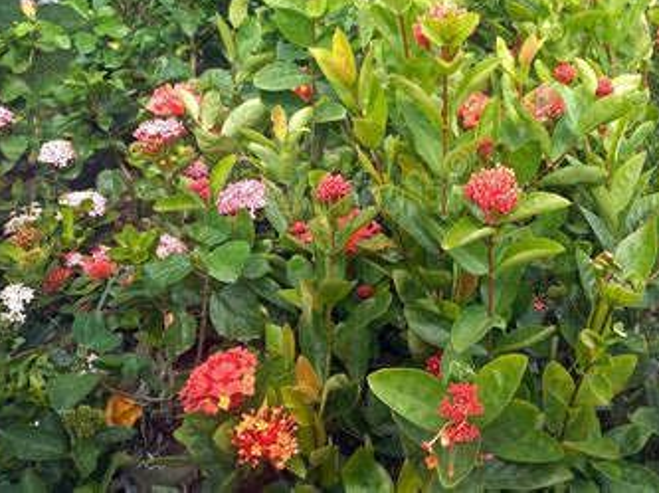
(1) i need the depth for the pink ixora flower seen at column 493, row 191
Give it in feet. Reply in plain English.
Solution: The camera is 4.5 feet from the pink ixora flower seen at column 493, row 191.
(2) Determine whether the pink ixora flower seen at column 493, row 191 is narrower than 0.3 feet. Answer yes or no.
Solution: Yes.
(3) Along the viewing direction, how far away is the red flower cluster seen at column 220, row 383 in feet? Reply in plain English.
Solution: Roughly 4.7 feet from the viewpoint.
